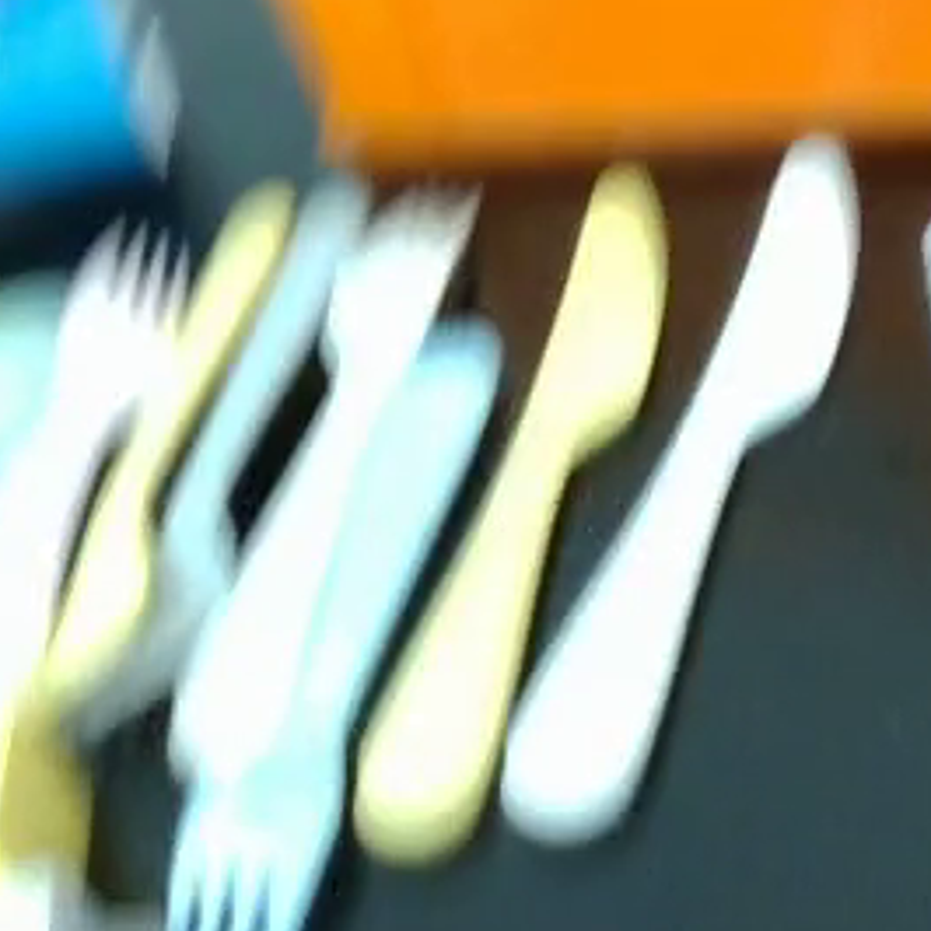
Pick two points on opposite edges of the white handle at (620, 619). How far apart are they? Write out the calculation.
True size: about 2.1 cm
Edges: (574, 604), (680, 640)
Apparent size = sqrt((680 - 574)^2 + (640 - 604)^2) = 112 px
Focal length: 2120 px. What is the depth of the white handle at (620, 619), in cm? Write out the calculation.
Distance = focal length * true size / apparent size = 2120 * 2.1 / 112 = 39.8 cm
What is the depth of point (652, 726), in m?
0.365
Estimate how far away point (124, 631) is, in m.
0.415
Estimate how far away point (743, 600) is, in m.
0.379
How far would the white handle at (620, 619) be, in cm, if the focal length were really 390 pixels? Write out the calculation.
Distance = focal length * true size / apparent size = 390 * 2.1 / 112 = 7.3 cm
